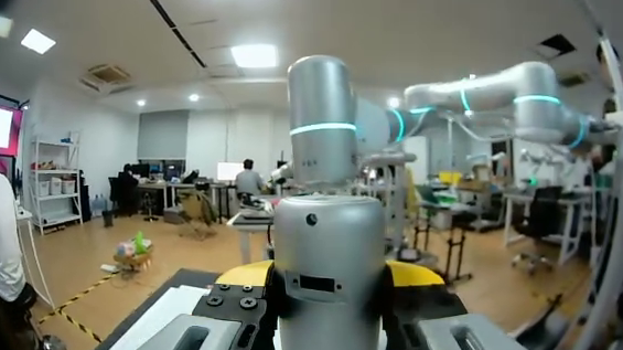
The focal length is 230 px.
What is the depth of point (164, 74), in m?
2.874
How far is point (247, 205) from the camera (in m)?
1.533
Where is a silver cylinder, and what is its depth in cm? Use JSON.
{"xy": [322, 102], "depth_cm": 32.1}
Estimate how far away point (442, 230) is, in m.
3.559
